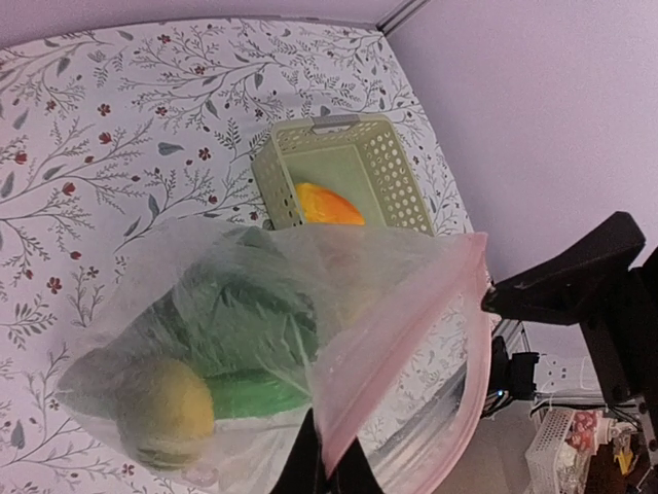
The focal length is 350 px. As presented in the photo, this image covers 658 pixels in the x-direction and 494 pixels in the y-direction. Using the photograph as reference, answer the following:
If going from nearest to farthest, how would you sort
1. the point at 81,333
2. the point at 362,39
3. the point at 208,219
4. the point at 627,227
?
the point at 627,227 → the point at 81,333 → the point at 208,219 → the point at 362,39

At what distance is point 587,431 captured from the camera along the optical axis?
687 millimetres

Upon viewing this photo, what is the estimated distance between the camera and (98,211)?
1.067 ft

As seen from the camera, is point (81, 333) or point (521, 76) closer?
point (81, 333)

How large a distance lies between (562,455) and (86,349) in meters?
1.01

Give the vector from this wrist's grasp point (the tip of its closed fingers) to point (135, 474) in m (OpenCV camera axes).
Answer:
(-0.205, 0.197, 0.187)

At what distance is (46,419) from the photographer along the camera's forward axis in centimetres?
24.6

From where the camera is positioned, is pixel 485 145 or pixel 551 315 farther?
pixel 485 145

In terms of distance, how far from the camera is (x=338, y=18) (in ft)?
2.05

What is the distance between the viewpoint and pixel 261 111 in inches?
18.47

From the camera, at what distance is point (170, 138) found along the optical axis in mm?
387

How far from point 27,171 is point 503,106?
0.79m

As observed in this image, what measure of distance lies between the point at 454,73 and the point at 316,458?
0.78 meters

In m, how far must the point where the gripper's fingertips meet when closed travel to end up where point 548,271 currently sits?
0.10

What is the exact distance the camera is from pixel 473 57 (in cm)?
61.7

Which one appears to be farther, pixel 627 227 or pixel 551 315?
pixel 551 315

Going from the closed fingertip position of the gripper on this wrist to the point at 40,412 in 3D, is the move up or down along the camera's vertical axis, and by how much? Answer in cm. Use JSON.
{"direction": "down", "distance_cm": 12.0}

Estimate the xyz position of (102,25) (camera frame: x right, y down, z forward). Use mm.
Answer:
(-313, -304, 357)

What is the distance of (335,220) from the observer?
43.4 cm

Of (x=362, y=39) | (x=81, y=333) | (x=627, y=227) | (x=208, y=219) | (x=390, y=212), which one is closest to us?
(x=627, y=227)

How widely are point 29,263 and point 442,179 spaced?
693mm

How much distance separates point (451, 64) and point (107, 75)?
654mm

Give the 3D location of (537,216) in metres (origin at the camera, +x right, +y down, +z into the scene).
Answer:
(0.444, -0.054, 0.644)

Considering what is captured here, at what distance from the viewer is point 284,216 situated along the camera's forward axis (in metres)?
0.40

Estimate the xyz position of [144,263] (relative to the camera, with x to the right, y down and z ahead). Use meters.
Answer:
(-0.191, 0.023, 0.336)

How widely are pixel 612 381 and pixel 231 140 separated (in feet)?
1.49

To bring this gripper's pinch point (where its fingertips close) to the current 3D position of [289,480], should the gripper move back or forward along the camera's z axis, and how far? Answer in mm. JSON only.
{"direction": "back", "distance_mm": 34}
